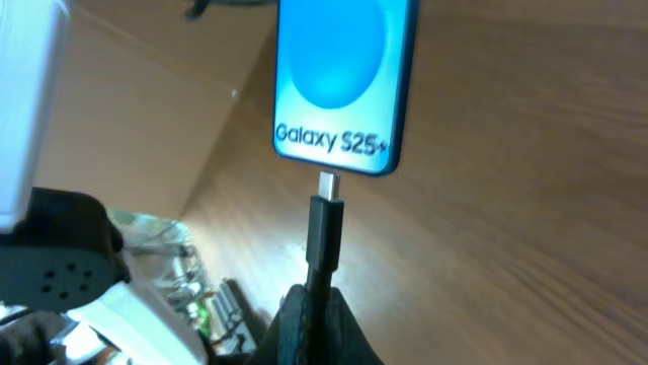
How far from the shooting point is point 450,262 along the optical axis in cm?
38.0

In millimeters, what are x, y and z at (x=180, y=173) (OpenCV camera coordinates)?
(-377, -21, 879)

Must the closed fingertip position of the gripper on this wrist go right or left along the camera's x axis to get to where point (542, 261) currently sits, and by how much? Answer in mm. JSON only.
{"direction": "right", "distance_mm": 216}

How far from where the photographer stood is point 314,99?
91mm

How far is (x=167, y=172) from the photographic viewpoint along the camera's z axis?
857 mm

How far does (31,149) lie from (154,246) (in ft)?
7.444

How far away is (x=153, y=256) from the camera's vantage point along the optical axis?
2.245 metres

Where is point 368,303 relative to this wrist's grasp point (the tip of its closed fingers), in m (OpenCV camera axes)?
(0.063, 0.129, 0.345)

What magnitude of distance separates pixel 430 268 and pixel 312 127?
1.148 feet

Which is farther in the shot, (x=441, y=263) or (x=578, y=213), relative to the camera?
(x=441, y=263)

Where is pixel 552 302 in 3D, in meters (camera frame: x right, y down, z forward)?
(0.216, 0.113, 0.305)

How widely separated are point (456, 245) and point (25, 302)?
1.316ft

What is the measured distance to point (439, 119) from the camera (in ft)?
1.444

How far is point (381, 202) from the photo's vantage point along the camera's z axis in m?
0.470

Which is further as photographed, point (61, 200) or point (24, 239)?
point (61, 200)

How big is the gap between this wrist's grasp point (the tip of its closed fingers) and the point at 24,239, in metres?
0.253

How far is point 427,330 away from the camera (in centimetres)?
37.6

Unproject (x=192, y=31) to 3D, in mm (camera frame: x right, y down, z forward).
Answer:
(-303, -353, 770)

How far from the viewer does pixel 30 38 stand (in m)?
0.200

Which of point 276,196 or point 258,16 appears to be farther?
point 258,16

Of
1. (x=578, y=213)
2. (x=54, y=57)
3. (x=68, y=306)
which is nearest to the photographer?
(x=54, y=57)

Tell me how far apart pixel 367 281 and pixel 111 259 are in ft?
0.997

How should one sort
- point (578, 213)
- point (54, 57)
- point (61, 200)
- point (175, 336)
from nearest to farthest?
point (54, 57)
point (61, 200)
point (578, 213)
point (175, 336)

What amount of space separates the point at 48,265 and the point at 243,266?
1.417 feet

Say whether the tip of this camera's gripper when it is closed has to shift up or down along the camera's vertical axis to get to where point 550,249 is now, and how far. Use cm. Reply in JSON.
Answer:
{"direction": "down", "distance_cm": 3.2}

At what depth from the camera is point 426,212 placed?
0.417 meters

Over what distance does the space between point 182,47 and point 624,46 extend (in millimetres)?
790
